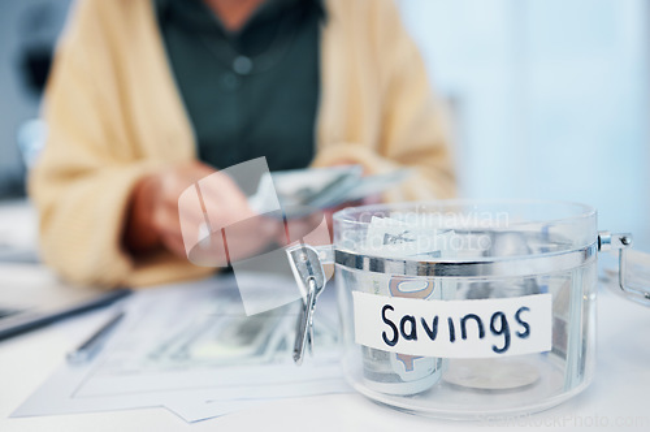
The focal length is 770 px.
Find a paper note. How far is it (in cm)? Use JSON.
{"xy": [454, 325], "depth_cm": 35.5}
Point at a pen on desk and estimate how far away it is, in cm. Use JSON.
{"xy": [94, 341], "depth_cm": 49.1}
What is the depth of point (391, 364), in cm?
37.3
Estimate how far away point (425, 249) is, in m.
0.367
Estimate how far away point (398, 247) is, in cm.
37.0
